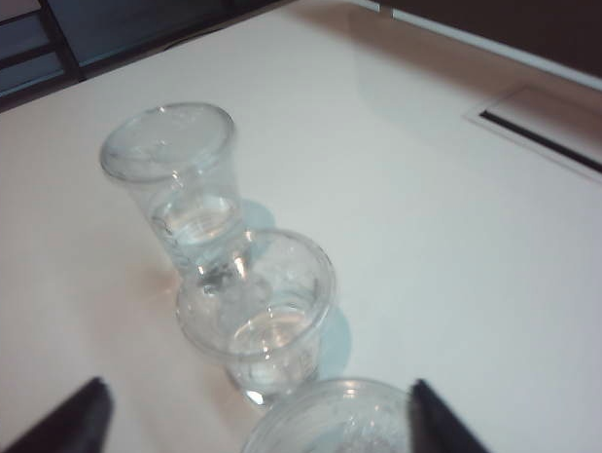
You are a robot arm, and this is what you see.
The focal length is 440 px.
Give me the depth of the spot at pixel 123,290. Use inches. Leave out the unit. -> 16.4
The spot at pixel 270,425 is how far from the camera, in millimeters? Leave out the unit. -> 193
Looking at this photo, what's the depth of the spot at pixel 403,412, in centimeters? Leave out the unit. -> 18.4
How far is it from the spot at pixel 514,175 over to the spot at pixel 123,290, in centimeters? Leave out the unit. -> 40.5
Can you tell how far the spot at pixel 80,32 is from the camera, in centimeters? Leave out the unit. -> 254.1
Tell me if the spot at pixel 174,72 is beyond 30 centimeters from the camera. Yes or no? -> yes
